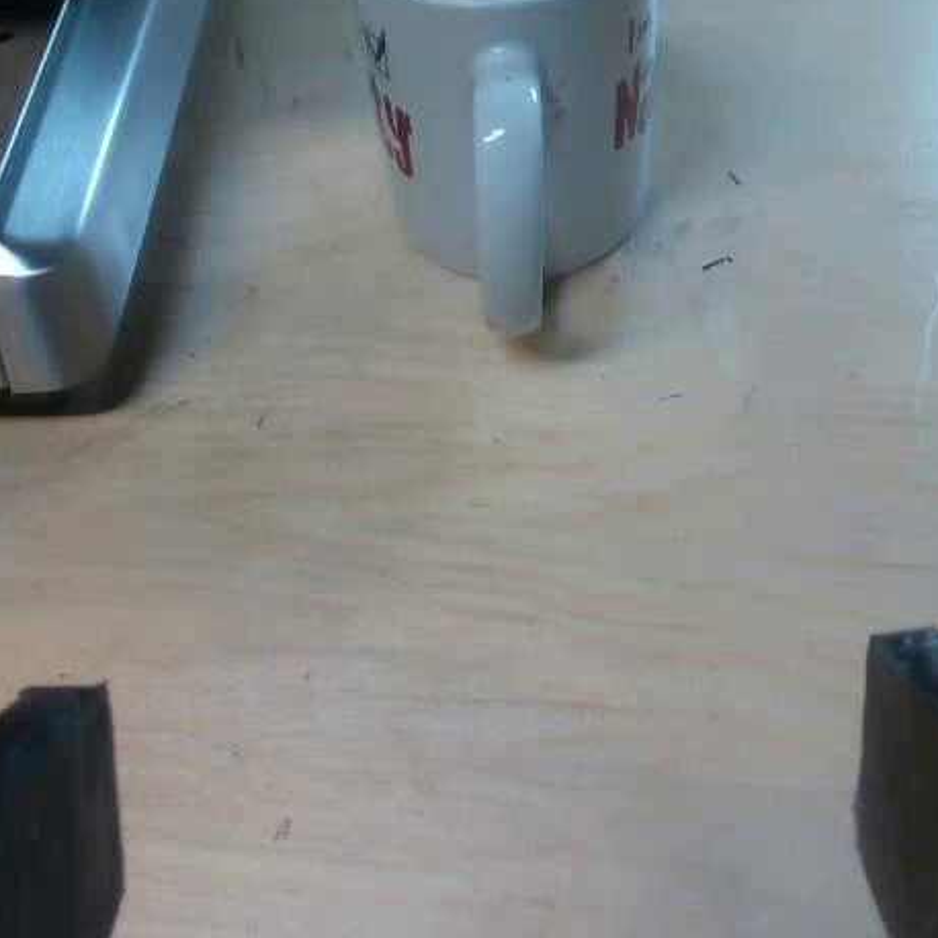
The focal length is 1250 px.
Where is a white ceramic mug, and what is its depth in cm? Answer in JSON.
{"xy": [502, 109], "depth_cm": 29.6}
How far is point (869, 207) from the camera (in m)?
0.375
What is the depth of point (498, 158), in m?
0.296
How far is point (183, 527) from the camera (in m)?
0.331
